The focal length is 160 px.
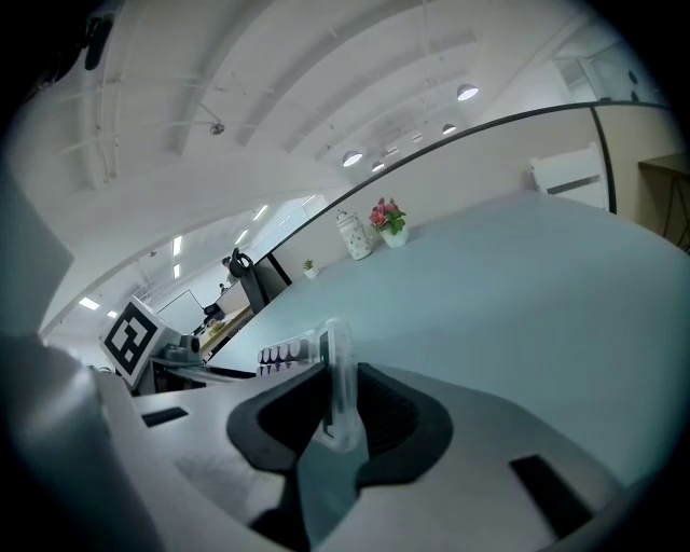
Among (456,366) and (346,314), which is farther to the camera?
(346,314)

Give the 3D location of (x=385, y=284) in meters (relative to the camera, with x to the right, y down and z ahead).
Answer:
(0.086, 0.008, 0.333)

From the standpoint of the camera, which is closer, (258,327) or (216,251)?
(258,327)

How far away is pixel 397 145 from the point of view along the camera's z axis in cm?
431.5

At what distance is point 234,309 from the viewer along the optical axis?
163.5cm

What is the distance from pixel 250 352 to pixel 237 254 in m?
0.82

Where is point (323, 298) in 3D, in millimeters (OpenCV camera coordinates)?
(-58, 50, 454)

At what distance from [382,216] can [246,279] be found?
1015 millimetres

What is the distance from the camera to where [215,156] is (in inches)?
78.70

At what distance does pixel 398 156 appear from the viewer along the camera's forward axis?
451.3 centimetres

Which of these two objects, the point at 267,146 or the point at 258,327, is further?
the point at 267,146

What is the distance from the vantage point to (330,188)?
476.6 cm

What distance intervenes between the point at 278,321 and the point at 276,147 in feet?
14.67

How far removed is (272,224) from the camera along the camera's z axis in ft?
17.08

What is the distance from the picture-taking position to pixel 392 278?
13.17 inches

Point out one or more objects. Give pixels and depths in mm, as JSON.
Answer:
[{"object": "calculator", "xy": [336, 383], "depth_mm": 97}]

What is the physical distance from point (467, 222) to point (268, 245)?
5745 mm

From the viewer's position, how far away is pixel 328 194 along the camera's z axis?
4.75 m
